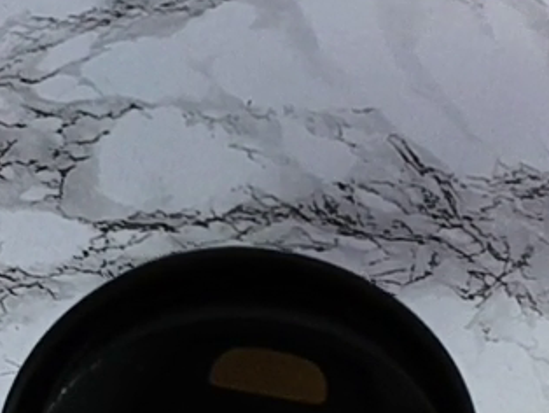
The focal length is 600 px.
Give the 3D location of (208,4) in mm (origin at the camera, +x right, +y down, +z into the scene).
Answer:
(-28, -87, 250)

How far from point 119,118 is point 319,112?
0.083 m

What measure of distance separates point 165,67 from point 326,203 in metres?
0.088

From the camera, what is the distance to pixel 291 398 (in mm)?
89

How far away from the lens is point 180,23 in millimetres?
248

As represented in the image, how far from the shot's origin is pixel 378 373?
0.298 feet

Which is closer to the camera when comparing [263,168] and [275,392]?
[275,392]

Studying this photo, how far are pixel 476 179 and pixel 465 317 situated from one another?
57 millimetres

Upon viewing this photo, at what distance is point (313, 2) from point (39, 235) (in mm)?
153

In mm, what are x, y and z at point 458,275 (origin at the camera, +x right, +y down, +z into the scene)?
(76, 28, 240)

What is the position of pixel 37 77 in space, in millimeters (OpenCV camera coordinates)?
(-102, -56, 244)

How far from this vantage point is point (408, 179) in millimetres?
244

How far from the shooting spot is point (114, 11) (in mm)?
248

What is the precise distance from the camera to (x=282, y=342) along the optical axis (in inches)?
3.59

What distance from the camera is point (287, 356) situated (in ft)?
0.297

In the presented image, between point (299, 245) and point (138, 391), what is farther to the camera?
point (299, 245)

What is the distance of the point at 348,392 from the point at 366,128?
16.9cm

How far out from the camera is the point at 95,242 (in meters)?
0.237

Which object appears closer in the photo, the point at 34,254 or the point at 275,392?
the point at 275,392

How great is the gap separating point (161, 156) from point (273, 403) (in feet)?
0.550

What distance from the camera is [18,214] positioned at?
0.237m
